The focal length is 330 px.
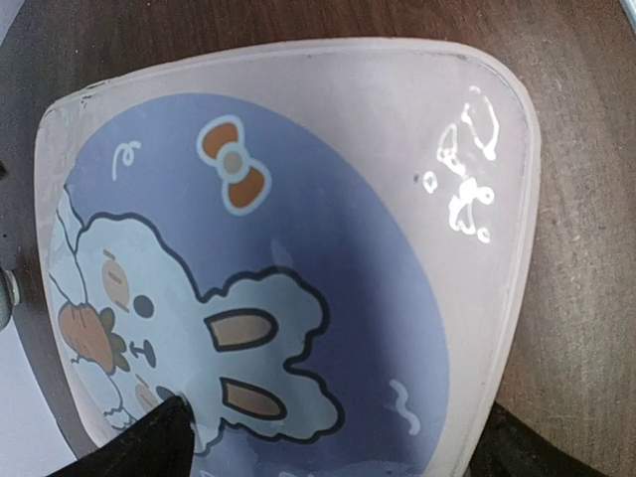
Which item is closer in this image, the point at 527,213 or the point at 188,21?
the point at 527,213

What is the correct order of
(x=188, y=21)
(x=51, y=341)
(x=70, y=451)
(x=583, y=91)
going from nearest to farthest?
(x=583, y=91) < (x=188, y=21) < (x=51, y=341) < (x=70, y=451)

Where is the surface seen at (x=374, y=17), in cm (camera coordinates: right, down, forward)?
(1.8, -8.9, 10.7)

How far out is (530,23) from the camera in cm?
8.6

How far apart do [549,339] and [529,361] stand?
12mm

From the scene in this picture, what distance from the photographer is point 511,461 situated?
2.57 inches

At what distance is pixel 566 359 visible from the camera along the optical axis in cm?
10.4

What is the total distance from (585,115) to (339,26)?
99 millimetres

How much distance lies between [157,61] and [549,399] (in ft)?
0.831

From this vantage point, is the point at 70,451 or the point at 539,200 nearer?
the point at 539,200

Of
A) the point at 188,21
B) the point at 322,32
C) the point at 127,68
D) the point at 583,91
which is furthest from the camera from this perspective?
the point at 127,68

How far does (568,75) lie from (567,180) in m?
0.038

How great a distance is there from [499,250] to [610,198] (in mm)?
48

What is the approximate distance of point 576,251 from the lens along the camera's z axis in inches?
3.83

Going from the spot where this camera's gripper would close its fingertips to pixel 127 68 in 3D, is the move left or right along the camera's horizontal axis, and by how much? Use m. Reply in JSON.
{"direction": "left", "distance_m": 0.121}

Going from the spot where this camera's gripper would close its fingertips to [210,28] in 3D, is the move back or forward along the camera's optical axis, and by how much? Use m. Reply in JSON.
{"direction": "forward", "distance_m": 0.040}

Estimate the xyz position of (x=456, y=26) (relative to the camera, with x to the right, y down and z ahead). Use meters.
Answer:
(0.047, -0.081, 0.097)

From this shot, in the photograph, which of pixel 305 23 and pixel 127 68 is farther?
pixel 127 68

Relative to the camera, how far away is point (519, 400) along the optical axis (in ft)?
0.376

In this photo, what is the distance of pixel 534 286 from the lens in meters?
0.106

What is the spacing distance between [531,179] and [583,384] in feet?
0.288

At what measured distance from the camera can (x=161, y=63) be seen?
5.81 inches

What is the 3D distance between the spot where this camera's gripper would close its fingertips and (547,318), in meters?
0.087

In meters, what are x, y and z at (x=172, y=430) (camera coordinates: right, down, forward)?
(-0.045, 0.053, 0.081)

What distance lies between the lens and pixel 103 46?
165 mm

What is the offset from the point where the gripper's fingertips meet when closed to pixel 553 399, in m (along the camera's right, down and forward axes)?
(0.094, 0.011, 0.016)

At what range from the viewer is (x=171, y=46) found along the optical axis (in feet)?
0.470
